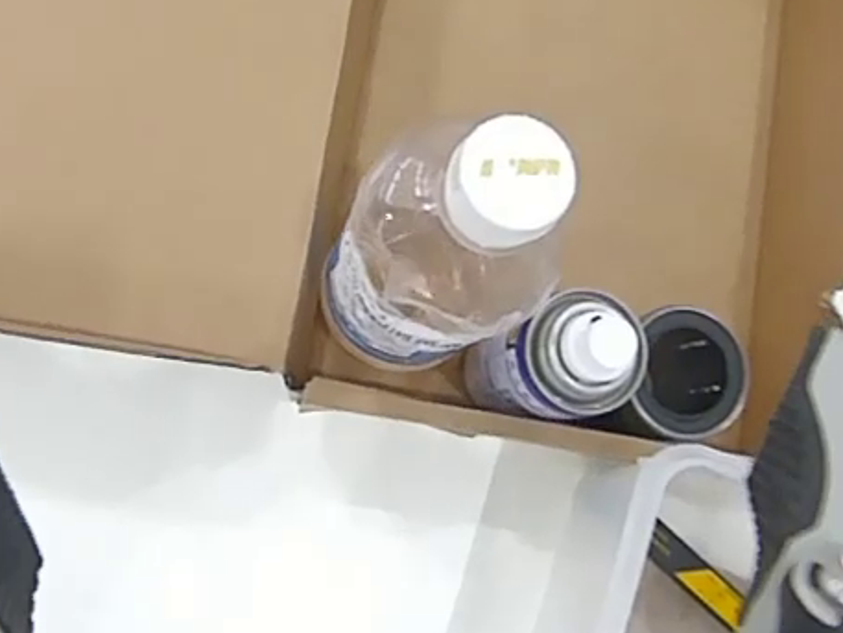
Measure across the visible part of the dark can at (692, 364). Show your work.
True size ≈ 5.1 cm
Edge pixels: (674, 442), (705, 313)
Size in pixels = sqrt((705 - 674)^2 + (442 - 313)^2) = 133 px
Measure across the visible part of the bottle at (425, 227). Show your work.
True size ≈ 6.5 cm
Edge pixels: (355, 198), (556, 282)
Size in pixels = sqrt((556 - 355)^2 + (282 - 198)^2) = 218 px
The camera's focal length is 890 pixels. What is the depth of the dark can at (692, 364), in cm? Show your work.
Depth = focal length * true size / size in pixels = 890 * 5.1 / 133 = 34.1 cm
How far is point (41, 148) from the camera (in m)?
0.33
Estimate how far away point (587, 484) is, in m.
0.39
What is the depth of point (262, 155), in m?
0.33
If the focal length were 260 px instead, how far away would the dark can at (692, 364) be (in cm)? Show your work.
Depth = focal length * true size / size in pixels = 260 * 5.1 / 133 = 10.0 cm
